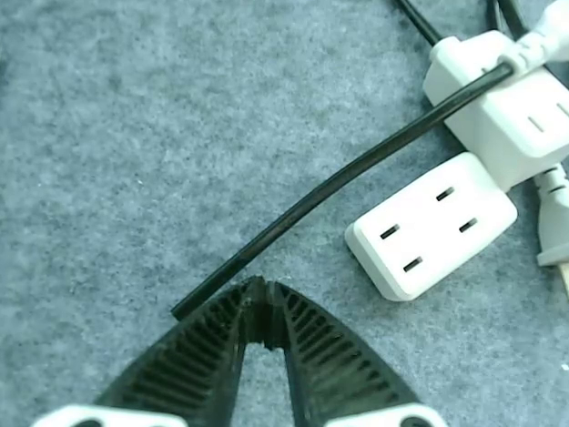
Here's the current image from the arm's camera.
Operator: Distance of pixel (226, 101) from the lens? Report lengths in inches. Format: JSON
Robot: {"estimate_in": 5.6}
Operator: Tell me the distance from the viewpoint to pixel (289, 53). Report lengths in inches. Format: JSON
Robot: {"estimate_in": 5.8}
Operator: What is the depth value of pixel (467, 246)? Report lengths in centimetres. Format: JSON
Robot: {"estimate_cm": 12.0}
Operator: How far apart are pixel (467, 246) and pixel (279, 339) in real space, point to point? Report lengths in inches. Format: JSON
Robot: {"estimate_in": 2.4}
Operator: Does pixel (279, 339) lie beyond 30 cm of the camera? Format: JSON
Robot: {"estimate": false}
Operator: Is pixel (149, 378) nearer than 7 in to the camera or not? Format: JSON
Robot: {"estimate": true}
